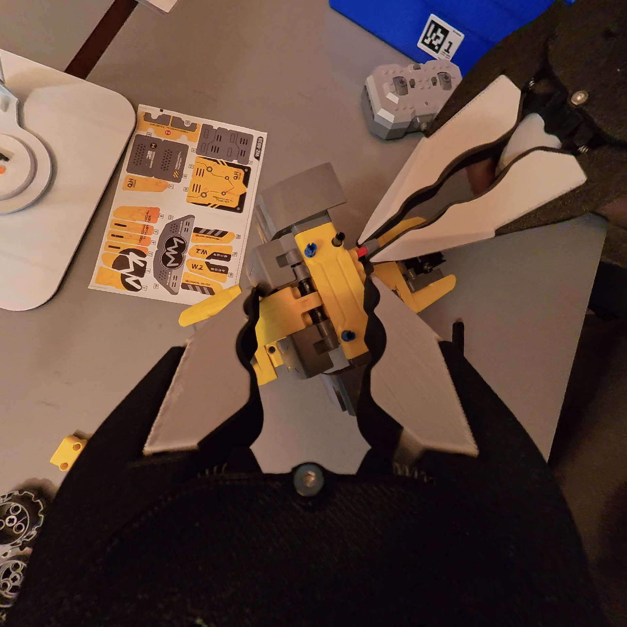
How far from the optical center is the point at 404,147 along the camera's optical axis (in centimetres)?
29.3

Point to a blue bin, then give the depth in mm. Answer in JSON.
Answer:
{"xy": [390, 27], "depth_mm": 290}

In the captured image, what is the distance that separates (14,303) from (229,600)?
0.311m

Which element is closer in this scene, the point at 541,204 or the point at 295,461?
the point at 541,204

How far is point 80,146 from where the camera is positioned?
248 mm

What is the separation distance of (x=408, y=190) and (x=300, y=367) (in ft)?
0.369

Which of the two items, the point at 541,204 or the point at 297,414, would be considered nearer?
the point at 541,204

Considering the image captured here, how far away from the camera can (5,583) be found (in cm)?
19.4

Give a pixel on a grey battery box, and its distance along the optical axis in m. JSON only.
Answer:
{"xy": [407, 98], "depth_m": 0.260}

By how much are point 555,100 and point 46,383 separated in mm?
390

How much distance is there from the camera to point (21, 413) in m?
0.219

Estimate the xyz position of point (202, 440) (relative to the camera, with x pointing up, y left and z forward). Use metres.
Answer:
(-0.030, 0.026, 0.063)

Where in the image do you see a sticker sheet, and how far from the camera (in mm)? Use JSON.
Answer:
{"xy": [176, 210], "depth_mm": 256}

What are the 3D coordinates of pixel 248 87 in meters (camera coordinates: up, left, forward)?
(0.240, 0.070, 0.280)

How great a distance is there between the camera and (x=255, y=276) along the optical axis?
0.149 m

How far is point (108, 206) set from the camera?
249mm

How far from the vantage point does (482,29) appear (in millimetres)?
252

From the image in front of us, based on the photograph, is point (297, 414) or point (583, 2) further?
point (297, 414)

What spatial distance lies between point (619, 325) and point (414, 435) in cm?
39.5

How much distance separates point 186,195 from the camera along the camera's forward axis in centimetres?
25.9
